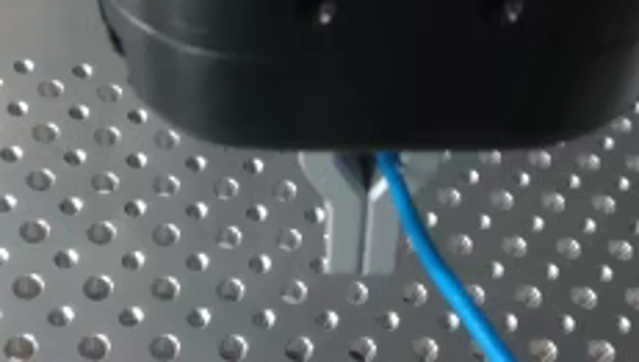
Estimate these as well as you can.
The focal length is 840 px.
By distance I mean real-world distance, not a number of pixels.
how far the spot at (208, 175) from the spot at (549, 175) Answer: 5.0 inches
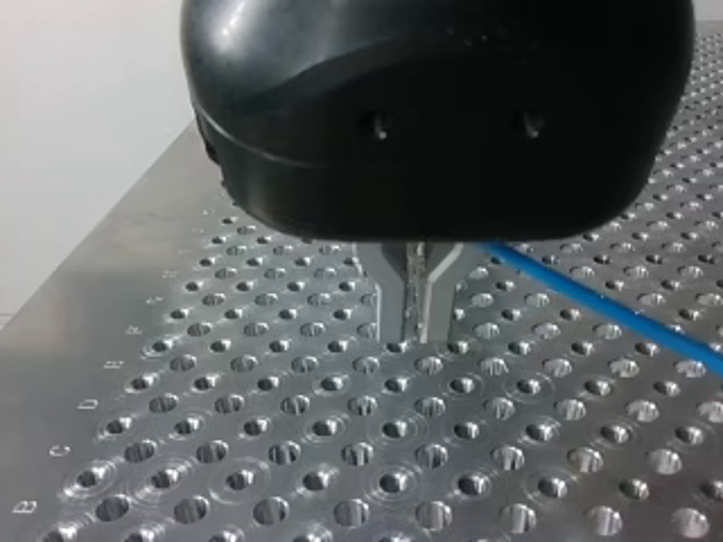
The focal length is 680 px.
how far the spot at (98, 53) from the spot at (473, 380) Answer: 45.7 inches
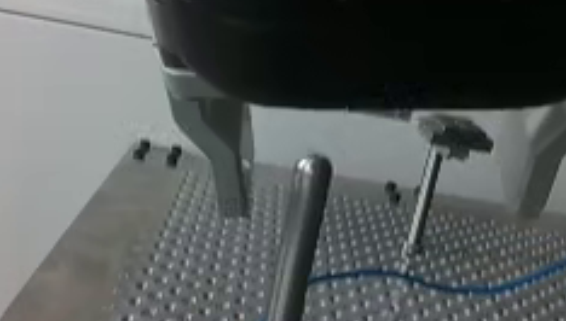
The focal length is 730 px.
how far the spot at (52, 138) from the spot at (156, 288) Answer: 31.7 inches
